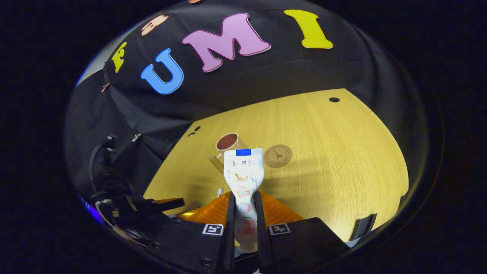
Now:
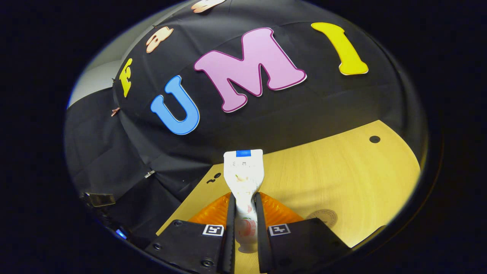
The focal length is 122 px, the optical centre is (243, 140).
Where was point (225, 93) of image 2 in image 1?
[205, 58]
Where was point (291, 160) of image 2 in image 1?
[257, 111]
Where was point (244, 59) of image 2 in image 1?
[222, 35]
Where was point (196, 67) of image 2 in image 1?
[184, 41]
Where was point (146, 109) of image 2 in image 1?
[136, 78]
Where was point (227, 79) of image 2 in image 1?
[208, 48]
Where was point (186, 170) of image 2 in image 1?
[169, 129]
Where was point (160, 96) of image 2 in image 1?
[151, 65]
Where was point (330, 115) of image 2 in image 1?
[291, 77]
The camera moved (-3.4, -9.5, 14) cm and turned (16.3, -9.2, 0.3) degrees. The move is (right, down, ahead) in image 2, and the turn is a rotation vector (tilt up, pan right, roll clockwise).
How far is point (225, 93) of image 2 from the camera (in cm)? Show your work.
Match in image 1: (205, 58)
Lens distortion: too large to triangulate
Depth by eye ~ 45.0 cm
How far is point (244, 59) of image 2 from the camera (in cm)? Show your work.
Match in image 1: (222, 35)
Lens distortion: too large to triangulate
Depth by eye ~ 35.0 cm
